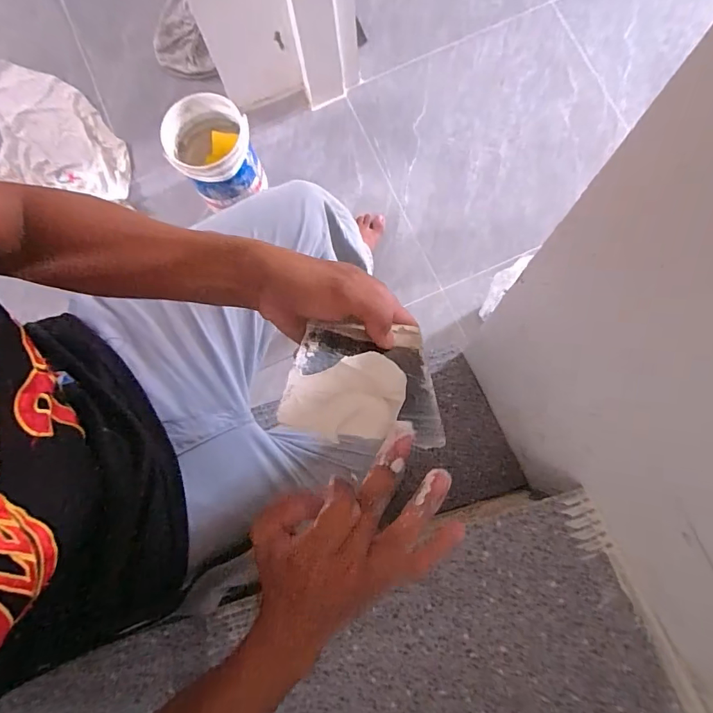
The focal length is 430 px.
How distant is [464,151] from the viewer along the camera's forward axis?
1.12 meters

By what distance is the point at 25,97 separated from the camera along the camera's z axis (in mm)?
1212

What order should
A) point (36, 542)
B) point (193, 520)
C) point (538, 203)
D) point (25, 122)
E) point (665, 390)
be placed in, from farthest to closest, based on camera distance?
point (25, 122) → point (538, 203) → point (193, 520) → point (665, 390) → point (36, 542)

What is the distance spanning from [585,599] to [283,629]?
1.139 feet

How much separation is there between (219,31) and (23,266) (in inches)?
38.86

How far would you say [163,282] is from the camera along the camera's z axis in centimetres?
35.3

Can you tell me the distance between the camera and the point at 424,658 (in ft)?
1.44

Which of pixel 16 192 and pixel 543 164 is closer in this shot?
pixel 16 192

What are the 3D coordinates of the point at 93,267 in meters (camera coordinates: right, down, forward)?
(-0.208, -0.068, 0.356)

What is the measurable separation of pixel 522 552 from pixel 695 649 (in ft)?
0.56

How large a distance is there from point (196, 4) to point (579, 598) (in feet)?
4.40

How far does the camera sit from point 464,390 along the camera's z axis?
2.358ft

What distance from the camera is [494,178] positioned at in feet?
3.62

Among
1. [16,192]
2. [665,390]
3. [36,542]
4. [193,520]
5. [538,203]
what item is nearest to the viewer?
[36,542]

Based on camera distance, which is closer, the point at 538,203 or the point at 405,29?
the point at 538,203

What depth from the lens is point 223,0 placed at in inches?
39.71

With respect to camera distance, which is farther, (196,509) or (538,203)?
(538,203)

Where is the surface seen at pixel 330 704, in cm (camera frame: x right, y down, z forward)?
(-2.7, 37.1, 43.4)

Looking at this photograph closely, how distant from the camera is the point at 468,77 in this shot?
1.16 m

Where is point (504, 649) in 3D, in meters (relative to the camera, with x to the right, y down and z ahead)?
(0.159, 0.314, 0.436)

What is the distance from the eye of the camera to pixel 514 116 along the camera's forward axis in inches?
44.33

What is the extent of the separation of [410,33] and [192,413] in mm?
1237

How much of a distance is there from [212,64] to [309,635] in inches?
53.38
